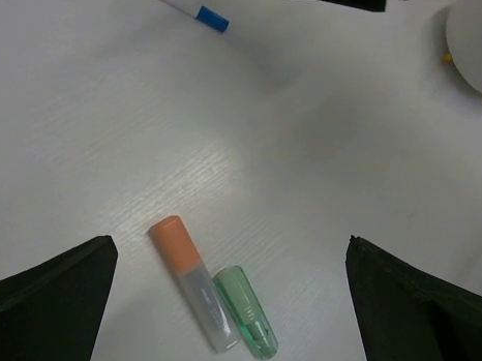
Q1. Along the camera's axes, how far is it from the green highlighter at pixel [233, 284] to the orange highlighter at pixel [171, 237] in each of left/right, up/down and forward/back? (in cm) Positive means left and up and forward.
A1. +4.8, +4.1, -1.9

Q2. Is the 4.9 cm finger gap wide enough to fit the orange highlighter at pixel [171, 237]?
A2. yep

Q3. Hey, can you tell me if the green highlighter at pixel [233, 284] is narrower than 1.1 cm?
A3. nope

